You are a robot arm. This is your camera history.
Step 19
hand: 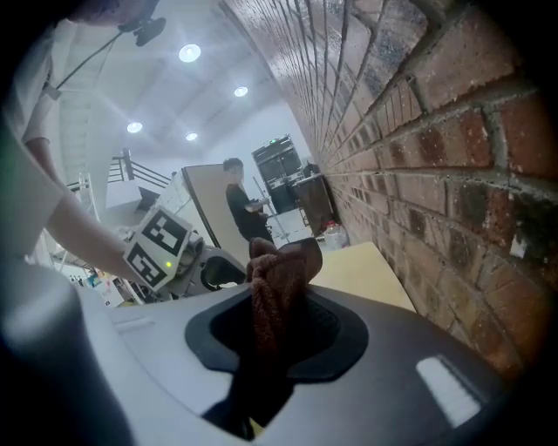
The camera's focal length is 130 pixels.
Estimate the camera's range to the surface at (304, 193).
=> 6.2 feet.
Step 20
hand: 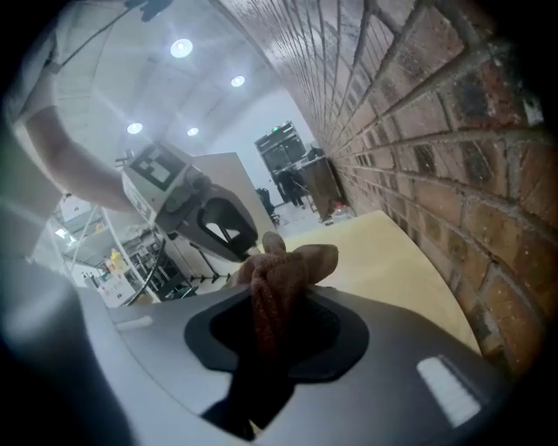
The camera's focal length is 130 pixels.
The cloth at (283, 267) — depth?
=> 0.3 feet.
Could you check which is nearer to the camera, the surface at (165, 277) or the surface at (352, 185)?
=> The surface at (352, 185).
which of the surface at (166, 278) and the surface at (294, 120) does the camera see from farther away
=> The surface at (294, 120).
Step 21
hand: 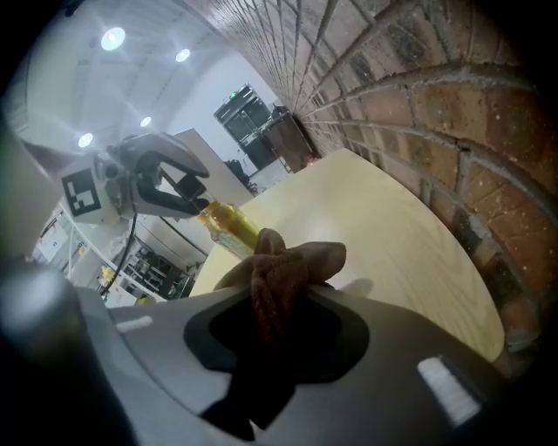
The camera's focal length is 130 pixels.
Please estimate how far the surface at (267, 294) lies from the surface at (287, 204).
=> 1.1 feet.
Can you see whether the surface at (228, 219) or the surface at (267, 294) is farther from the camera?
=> The surface at (228, 219).
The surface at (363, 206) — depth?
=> 0.7 feet.
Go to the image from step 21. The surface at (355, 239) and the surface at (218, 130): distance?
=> 19.2 feet.
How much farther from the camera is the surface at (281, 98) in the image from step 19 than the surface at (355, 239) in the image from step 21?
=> 13.1 feet.
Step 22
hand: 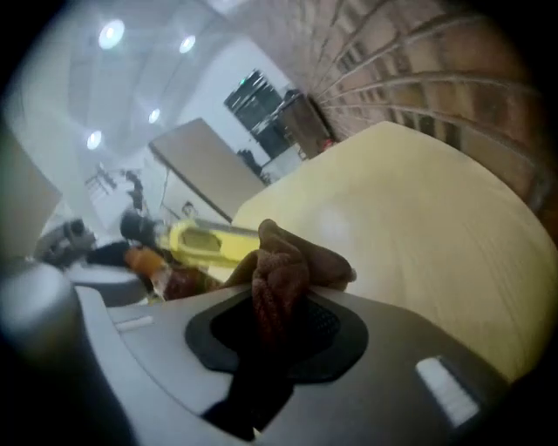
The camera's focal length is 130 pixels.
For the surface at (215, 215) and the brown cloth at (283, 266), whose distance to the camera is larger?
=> The surface at (215, 215).
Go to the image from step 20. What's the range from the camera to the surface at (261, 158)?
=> 17.0 feet.
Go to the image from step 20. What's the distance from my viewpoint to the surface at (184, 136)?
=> 13.2 feet.
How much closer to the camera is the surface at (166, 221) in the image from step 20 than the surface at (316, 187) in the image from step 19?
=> 5.6 feet.
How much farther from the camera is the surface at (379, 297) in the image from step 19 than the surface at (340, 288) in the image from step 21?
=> 0.4 feet.
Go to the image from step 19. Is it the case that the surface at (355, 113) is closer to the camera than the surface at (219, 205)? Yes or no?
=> Yes.
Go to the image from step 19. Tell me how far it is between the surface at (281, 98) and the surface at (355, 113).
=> 19.6 feet.
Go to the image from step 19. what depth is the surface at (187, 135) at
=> 13.5 feet.
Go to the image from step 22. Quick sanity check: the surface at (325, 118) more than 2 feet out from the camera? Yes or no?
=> Yes.
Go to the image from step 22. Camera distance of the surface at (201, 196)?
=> 4.6 feet.
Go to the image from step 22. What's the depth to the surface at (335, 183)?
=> 0.8 feet.
